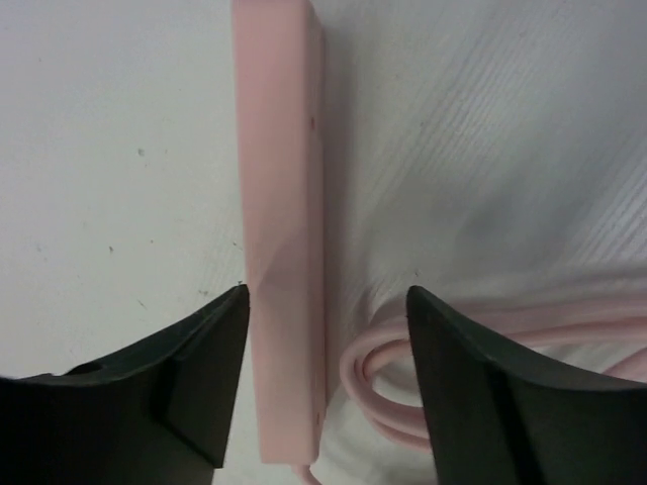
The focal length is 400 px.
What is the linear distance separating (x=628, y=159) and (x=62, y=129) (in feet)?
1.02

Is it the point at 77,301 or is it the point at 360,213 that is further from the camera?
the point at 77,301

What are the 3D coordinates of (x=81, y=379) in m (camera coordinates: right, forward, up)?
(-0.041, 0.064, -0.021)

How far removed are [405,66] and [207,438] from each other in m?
0.15

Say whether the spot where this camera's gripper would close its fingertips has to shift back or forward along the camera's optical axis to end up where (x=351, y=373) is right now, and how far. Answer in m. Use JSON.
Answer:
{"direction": "forward", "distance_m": 0.037}

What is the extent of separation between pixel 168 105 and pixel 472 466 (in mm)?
220

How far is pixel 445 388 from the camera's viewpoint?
101mm

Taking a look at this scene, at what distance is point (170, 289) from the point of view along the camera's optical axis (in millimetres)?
252

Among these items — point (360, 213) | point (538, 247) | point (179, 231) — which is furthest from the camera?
point (179, 231)

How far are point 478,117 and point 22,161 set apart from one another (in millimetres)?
310

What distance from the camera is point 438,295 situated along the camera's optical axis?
0.18m

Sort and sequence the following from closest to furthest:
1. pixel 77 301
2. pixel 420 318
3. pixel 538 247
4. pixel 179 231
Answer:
pixel 420 318
pixel 538 247
pixel 179 231
pixel 77 301

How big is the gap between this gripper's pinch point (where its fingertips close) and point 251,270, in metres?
0.04

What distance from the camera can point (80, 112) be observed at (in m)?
0.25

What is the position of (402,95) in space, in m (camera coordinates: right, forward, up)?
(0.030, 0.167, 0.065)

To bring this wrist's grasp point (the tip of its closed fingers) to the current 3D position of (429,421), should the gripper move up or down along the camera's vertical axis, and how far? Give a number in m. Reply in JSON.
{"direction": "down", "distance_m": 0.034}

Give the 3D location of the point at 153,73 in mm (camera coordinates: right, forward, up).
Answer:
(-99, 217, 97)

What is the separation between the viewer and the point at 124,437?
0.06m

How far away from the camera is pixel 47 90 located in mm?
256

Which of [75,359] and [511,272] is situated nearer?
[511,272]

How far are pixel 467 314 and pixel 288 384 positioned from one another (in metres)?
0.09

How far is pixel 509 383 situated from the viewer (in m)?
0.06

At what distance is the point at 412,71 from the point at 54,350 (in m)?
0.35

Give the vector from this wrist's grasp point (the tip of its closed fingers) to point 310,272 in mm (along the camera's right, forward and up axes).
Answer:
(-7, 15, 8)

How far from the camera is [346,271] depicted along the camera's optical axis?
196 millimetres

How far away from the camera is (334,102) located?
0.18 m
